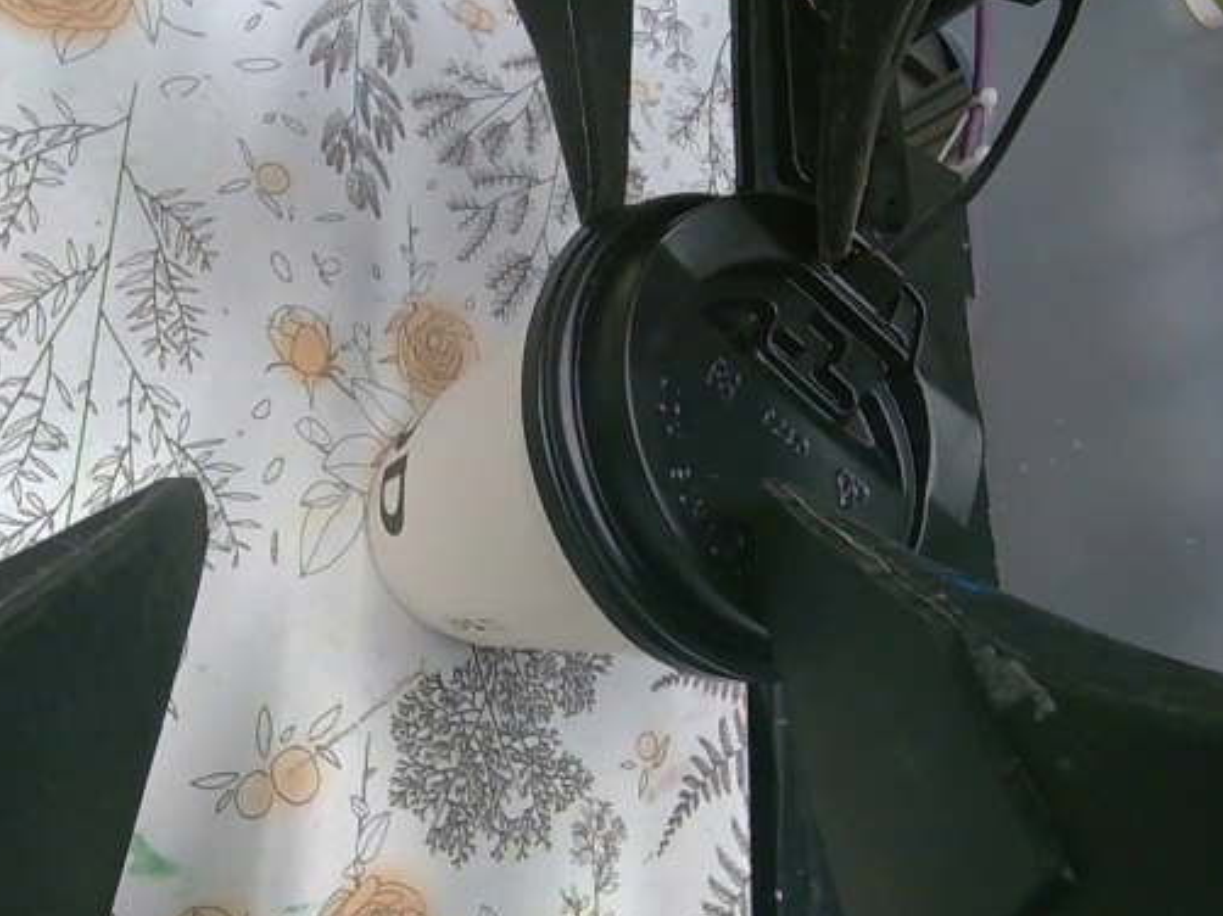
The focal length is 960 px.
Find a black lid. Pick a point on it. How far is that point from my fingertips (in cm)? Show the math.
Where the fingertips would meet: at (476, 504), depth ≈ 14.9 cm
Black lid: at (707, 366), depth ≈ 15.0 cm
Ahead = object depth − fingertip depth = 15.0 − 14.9 = 0.1 cm
Right of the fingertips ≈ 3.6 cm
Down from the fingertips ≈ -2.1 cm
Straight-line distance = √(ahead² + right² + down²) = √(0.1² + 3.6² + (-2.1)²) = 4.2 cm
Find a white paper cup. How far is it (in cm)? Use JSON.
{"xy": [464, 544], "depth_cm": 19.4}
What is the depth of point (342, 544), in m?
0.239
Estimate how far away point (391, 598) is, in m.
0.242
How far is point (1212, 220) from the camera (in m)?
0.579
